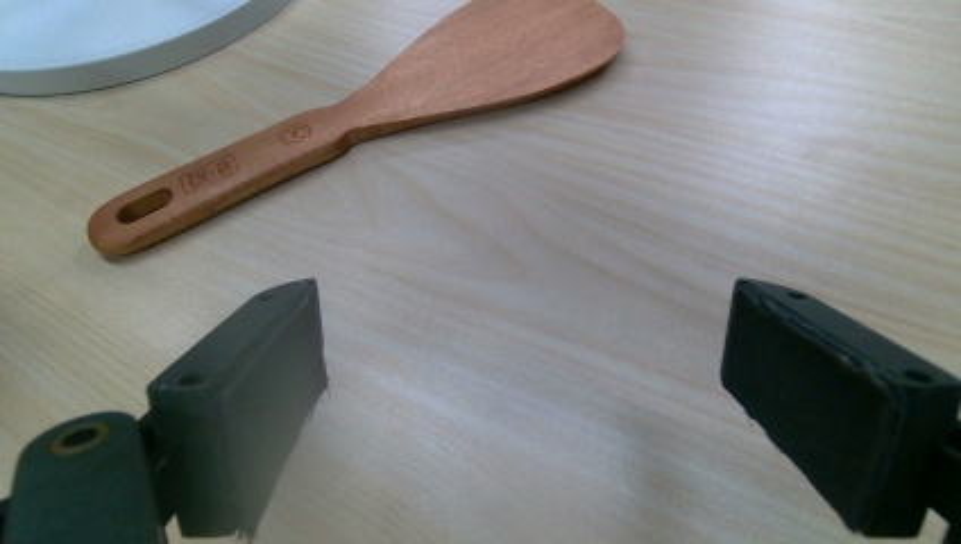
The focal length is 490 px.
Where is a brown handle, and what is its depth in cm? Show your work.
Position in the image: (198, 189)
Endpoints: (91, 241), (343, 120)
Apparent span = sqrt((343 - 91)^2 + (241 - 120)^2) = 280 px
Physical span ≈ 9.4 cm
Distance from the camera = focal length * physical span / apparent span = 490 * 9.4 / 280 = 16.4 cm
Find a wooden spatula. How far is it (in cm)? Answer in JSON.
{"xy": [508, 51], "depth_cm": 20.4}
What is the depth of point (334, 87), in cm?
20.9
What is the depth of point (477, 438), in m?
0.127
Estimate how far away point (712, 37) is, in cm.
21.1
